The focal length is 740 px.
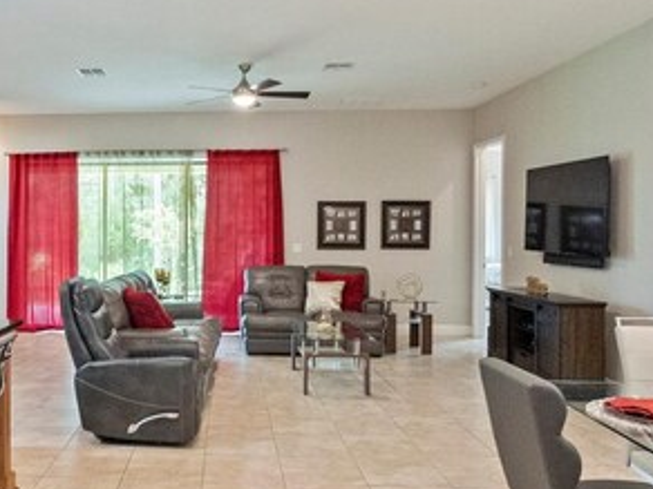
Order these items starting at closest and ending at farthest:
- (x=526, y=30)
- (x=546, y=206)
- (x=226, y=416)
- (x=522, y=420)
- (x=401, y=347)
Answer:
(x=522, y=420) → (x=226, y=416) → (x=526, y=30) → (x=546, y=206) → (x=401, y=347)

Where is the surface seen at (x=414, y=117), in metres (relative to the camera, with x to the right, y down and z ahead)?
(1.11, -1.68, 10.48)

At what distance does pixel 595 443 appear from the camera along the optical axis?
514cm

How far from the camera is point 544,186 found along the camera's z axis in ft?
26.4

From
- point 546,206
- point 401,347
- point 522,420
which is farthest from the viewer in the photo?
point 401,347

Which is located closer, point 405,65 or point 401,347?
point 405,65

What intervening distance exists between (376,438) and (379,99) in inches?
213

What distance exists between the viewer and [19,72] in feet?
23.7

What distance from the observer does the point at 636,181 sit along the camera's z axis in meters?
6.54

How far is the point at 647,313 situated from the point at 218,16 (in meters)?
4.03

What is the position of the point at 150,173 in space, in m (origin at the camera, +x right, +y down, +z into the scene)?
(-2.42, -0.98, 10.07)

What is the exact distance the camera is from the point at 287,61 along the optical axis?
719 centimetres

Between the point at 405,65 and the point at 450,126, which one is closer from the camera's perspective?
the point at 405,65

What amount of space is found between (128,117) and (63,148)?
0.99 meters

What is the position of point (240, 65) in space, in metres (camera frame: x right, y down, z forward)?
(-0.85, -1.70, 7.25)

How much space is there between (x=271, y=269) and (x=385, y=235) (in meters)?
1.82

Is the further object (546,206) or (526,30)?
(546,206)

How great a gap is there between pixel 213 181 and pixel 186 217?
2.00 ft

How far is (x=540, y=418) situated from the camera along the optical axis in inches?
87.5

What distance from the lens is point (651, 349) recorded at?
11.8 feet

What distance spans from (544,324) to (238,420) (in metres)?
3.09

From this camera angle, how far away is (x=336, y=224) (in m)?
10.3

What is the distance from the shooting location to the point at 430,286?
10.4 m
